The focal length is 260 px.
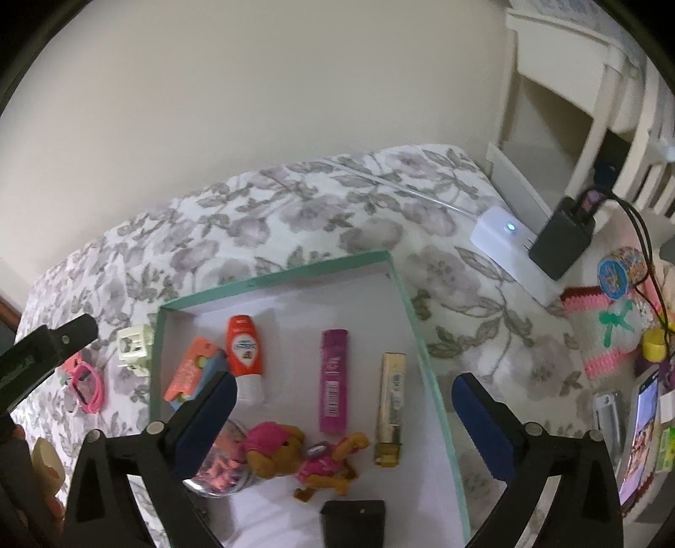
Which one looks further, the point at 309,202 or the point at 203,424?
the point at 309,202

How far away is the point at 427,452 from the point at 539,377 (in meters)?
0.12

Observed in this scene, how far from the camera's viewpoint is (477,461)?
0.495 feet

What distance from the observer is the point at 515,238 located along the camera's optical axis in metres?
0.21

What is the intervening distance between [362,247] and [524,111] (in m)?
0.43

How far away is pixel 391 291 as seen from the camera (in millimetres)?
228

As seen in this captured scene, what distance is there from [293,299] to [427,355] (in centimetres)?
12.7

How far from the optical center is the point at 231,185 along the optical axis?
1.152ft

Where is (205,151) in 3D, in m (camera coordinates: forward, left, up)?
(0.327, 0.219, 0.233)

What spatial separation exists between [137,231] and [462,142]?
594 millimetres

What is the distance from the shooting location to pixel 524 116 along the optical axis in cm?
30.4

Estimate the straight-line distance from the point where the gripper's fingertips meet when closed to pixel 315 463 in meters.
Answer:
0.07

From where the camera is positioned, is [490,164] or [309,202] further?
[490,164]

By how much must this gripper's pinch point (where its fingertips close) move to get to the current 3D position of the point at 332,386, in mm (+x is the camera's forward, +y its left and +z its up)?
(53, 8, -29)

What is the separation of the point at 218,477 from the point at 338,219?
0.28 metres

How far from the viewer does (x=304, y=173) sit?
1.112 ft

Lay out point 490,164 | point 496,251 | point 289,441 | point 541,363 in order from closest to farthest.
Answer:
point 289,441, point 541,363, point 496,251, point 490,164

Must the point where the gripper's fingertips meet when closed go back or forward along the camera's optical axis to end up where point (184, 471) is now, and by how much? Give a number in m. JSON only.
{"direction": "back", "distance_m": 0.073}

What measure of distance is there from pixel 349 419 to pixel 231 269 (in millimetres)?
196

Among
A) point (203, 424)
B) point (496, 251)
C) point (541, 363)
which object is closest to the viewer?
point (203, 424)

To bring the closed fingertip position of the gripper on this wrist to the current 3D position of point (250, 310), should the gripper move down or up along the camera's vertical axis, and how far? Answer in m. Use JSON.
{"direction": "up", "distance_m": 0.024}

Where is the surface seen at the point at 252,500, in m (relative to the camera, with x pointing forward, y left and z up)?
(0.150, 0.071, -0.160)

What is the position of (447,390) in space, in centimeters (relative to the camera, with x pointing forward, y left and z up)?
(18.4, -8.3, -7.4)

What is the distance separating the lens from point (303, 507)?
146 millimetres

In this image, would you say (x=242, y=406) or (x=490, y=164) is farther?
(x=490, y=164)

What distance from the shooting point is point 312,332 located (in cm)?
21.7

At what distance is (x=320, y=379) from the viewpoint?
7.74 inches
